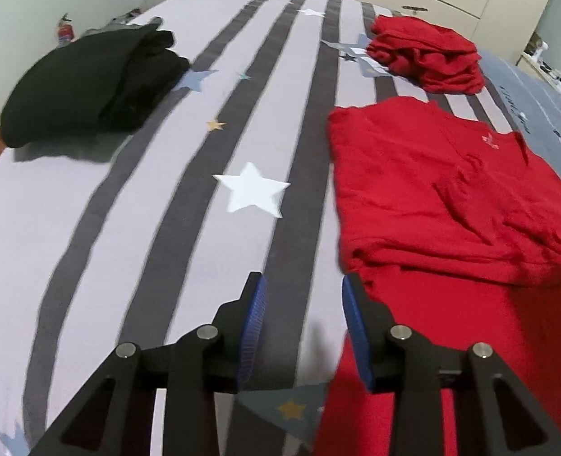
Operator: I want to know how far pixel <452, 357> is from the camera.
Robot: ~6.6 cm
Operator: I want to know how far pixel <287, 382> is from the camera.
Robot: ~17.8 cm
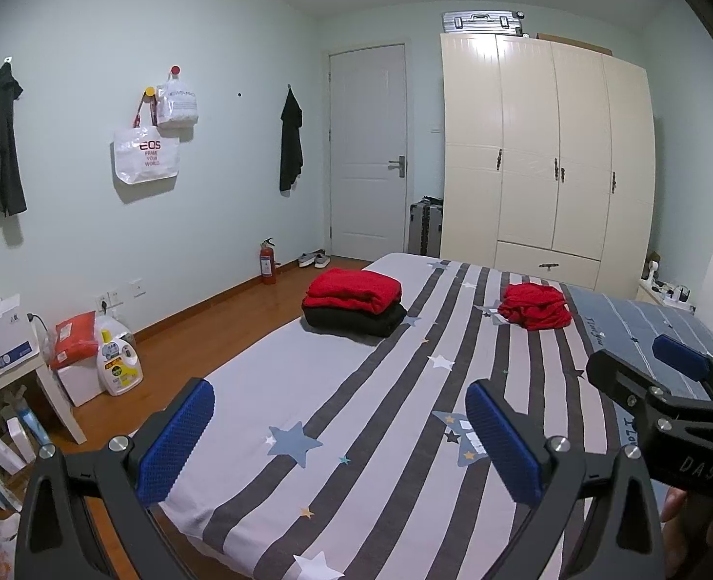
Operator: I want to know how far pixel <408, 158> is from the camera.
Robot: ~236.6 cm
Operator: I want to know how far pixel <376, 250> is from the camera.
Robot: ~279.6 cm
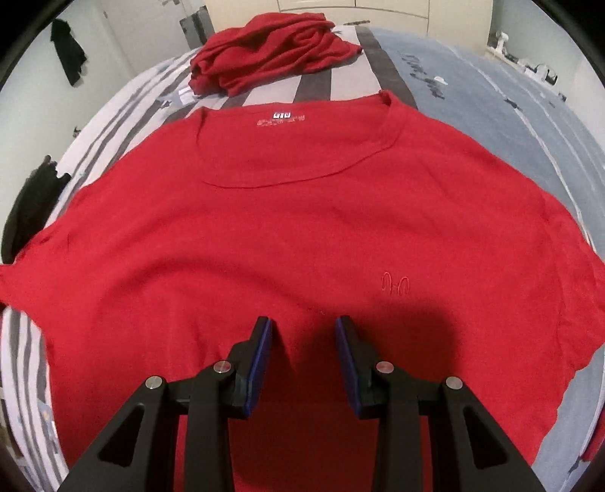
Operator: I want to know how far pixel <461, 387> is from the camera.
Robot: ~6.2 cm
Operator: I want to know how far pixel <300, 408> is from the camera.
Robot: ~9.9 cm
